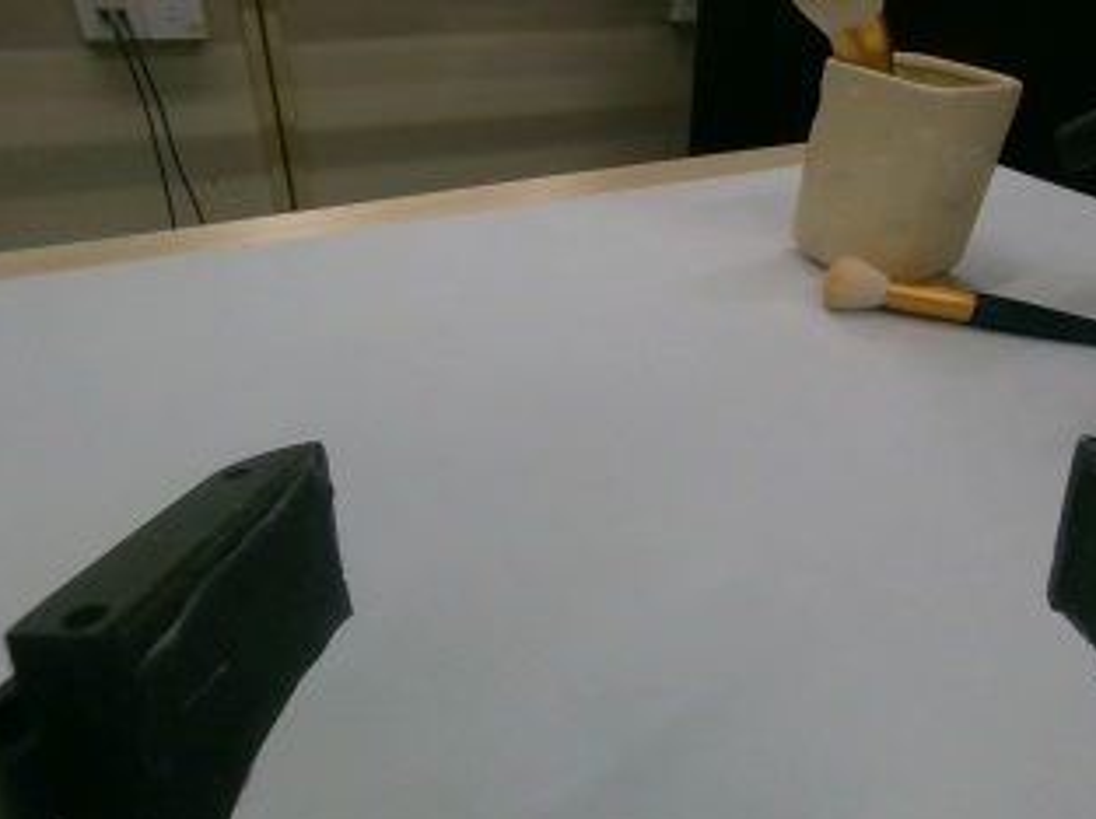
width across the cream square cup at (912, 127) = 0.096 m
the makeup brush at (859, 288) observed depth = 0.392 m
